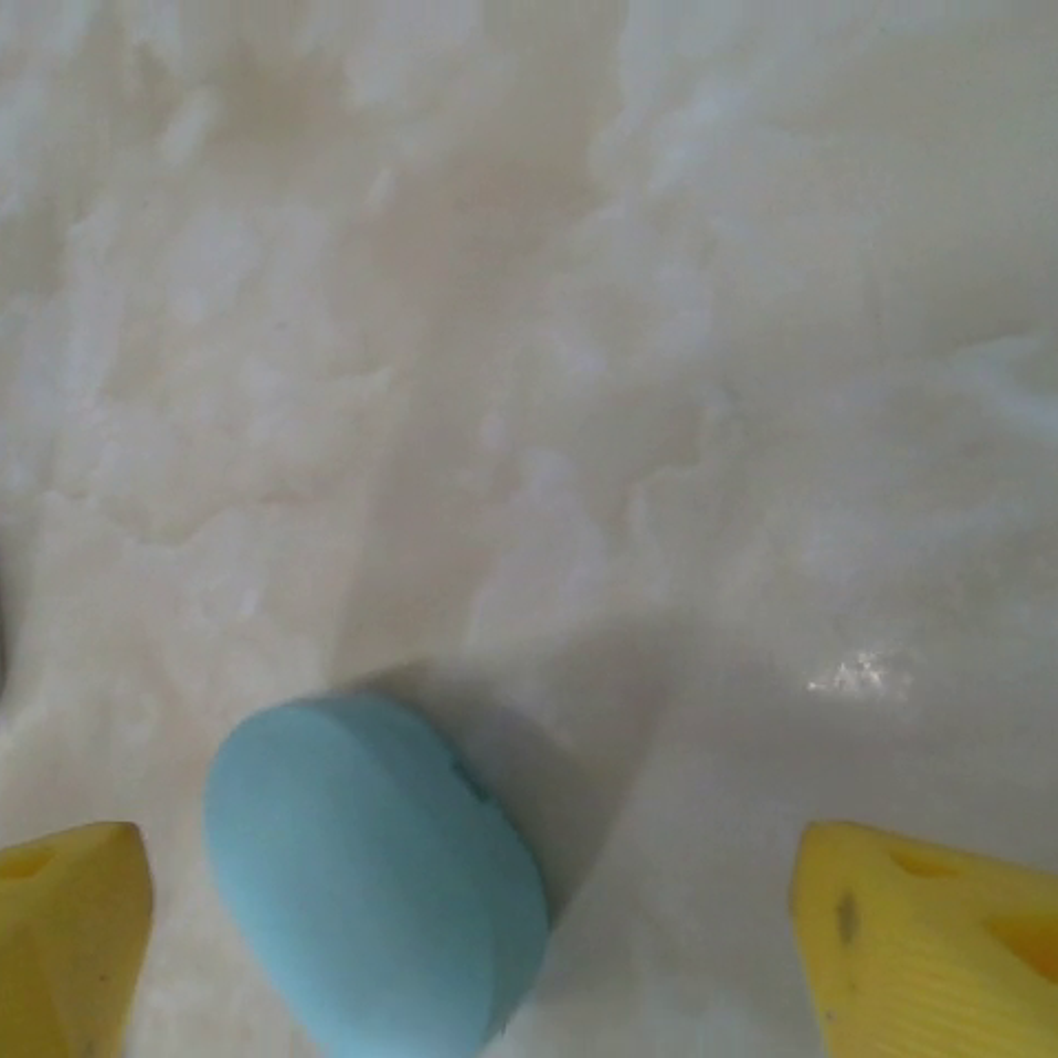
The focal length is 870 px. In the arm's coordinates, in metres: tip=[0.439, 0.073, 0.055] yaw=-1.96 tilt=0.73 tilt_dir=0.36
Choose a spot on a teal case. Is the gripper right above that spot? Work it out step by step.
Teal case: pixel (374, 873)
Where the gripper would land: (621, 789)
Gap right in the image ≈ -0.027 m
Gap up in the image ≈ -0.009 m
Image right, in the arm's axes = (cos(yaw), sin(yaw)) = (cos(-1.96), sin(-1.96)) = (-0.379, -0.925)
Image up, in the arm's axes = (-sin(yaw), cos(yaw)) = (0.925, -0.379)
Move = gap right × image right + gap up × image up = -0.027 × (-0.379, -0.925) + (-0.009) × (0.925, -0.379) = (0.002, 0.028) m
New position = tip + move = (0.439, 0.073) + (0.002, 0.028) = (0.441, 0.101) m
Length of the move = √(0.002² + 0.028²) = 0.028 m
Lined up (within 0.02 m)? 0.028 ≥ 0.02, so no
